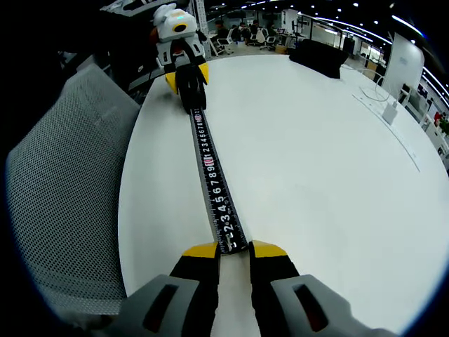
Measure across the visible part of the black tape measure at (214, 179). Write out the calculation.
Actual span ~ 2.4 cm
Endpoints: (202, 184), (224, 177)
Span in pixels = sqrt((224 - 202)**2 + (184 - 177)**2) = 23 px
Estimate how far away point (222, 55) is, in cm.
304.7
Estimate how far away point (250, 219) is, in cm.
13.7
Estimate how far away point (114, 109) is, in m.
0.232
